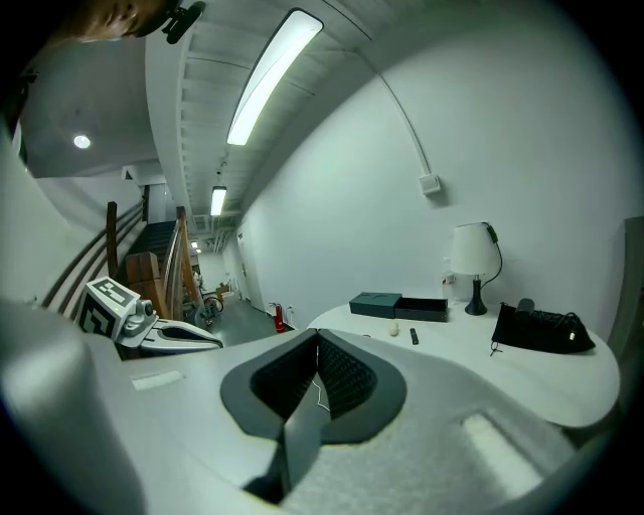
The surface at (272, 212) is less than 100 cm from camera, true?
no
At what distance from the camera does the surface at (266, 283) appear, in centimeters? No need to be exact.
260 cm
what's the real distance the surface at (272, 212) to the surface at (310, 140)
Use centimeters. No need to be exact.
106 cm
